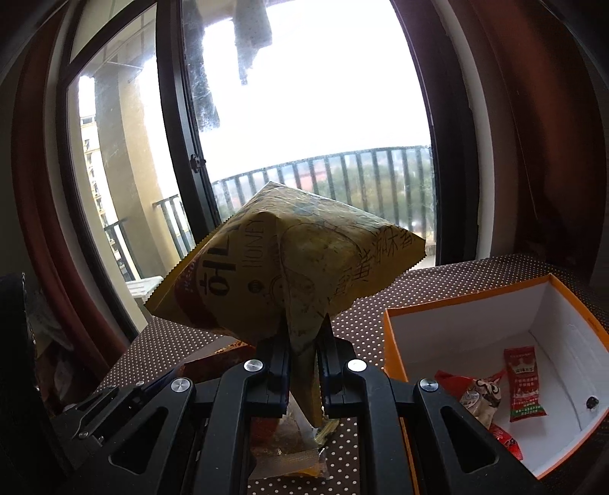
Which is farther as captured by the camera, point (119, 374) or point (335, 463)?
point (119, 374)

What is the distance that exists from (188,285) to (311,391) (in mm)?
78

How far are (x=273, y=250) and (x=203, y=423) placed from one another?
0.238 feet

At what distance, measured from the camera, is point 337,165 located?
2.119 ft

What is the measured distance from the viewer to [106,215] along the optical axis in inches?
77.03

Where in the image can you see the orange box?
(392, 343)

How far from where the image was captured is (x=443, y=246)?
25.77 inches

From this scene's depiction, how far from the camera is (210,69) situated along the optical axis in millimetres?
505

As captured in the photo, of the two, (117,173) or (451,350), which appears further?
(117,173)

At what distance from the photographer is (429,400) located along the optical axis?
0.056m

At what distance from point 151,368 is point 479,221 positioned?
0.905 meters

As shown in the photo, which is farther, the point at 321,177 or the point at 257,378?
the point at 321,177

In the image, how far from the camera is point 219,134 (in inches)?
24.03

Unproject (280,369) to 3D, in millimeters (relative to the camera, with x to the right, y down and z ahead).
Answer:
(-9, 37, 76)

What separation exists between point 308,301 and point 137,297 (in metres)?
1.771

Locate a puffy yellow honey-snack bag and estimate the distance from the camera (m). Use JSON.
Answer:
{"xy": [289, 267], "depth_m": 0.092}

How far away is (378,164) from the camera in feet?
2.076

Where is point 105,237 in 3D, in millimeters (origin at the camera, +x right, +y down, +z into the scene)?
(-1123, -138, 966)

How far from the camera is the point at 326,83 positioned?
52.8 cm
